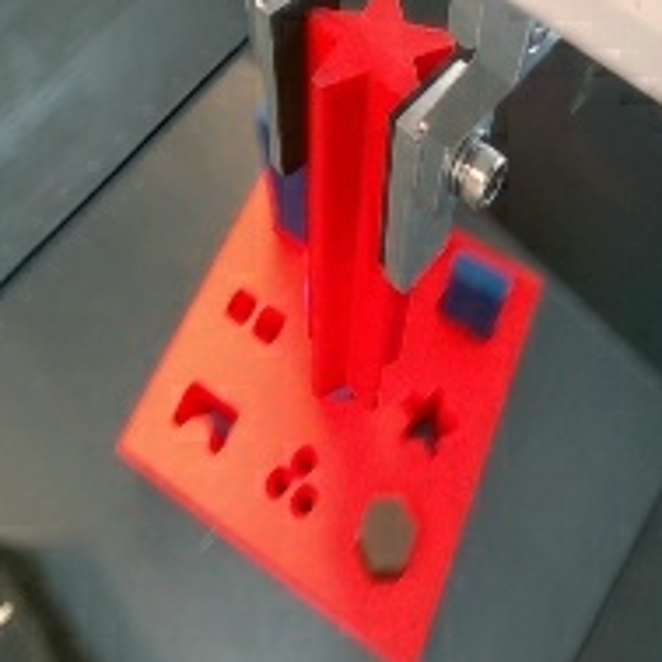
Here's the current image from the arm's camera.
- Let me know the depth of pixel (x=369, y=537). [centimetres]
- Around 31 cm.
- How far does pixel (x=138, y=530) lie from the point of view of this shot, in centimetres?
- Around 42 cm.
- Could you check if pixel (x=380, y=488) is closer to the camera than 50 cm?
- Yes.
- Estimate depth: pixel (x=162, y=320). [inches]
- Around 19 in.
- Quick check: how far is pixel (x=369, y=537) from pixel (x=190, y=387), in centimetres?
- Around 16 cm.
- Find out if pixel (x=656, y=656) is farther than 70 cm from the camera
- No.
